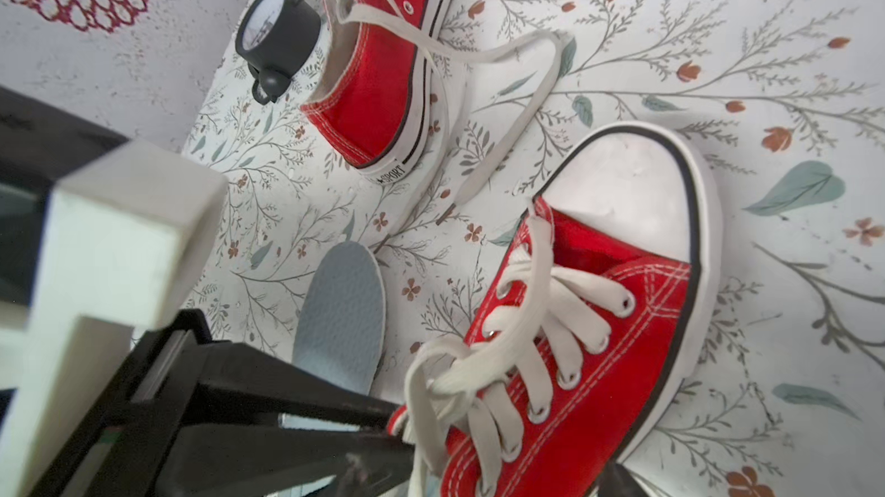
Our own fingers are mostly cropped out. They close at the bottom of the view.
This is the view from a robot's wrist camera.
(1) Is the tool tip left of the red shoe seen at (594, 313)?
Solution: Yep
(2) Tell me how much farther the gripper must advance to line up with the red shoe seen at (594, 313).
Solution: Around 2.3 inches
